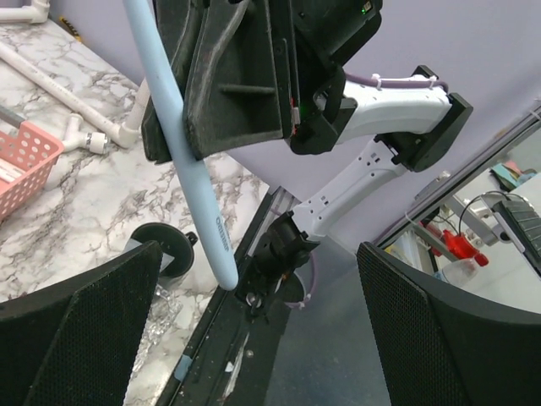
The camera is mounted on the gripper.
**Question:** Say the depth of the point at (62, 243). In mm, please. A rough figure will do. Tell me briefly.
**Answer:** About 466 millimeters.

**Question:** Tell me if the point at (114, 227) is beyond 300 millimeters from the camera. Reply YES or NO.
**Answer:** YES

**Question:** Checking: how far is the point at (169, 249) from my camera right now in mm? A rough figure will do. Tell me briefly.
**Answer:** That's 497 millimeters.

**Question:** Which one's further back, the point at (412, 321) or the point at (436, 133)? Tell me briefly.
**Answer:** Looks like the point at (436, 133).

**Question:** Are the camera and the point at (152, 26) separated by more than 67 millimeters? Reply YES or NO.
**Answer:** YES

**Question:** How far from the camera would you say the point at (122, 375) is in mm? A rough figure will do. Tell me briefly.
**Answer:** About 113 millimeters.

